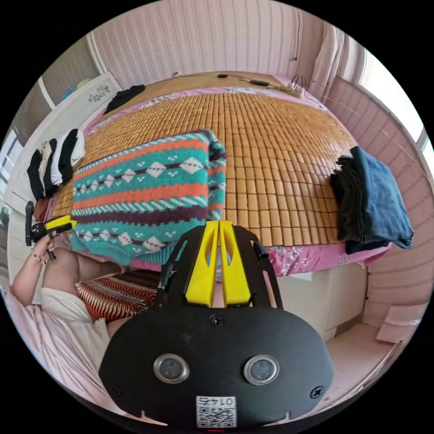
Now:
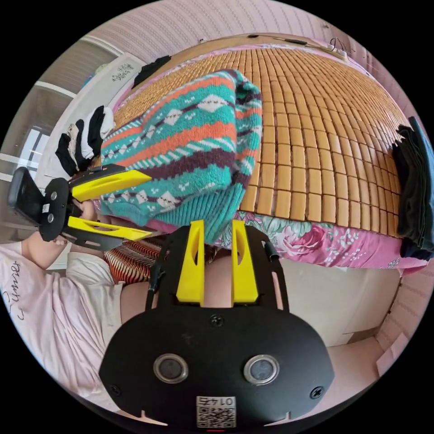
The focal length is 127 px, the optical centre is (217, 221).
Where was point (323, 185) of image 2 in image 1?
[270, 221]
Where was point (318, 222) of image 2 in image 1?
[270, 246]
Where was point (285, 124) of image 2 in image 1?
[242, 176]
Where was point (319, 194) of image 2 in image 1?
[269, 227]
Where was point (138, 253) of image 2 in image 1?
[113, 290]
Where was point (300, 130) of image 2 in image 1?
[253, 181]
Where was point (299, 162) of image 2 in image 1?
[253, 206]
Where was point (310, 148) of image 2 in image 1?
[260, 195]
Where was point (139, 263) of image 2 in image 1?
[118, 300]
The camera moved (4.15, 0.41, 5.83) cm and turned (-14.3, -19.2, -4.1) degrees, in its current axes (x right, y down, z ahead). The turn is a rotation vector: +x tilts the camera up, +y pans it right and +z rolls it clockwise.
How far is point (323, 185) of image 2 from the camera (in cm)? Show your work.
Match in image 1: (270, 221)
Lens distortion: too large to triangulate
Depth ~ 14.5 cm
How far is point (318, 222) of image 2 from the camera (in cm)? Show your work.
Match in image 1: (270, 246)
Lens distortion: too large to triangulate
Depth ~ 14.6 cm
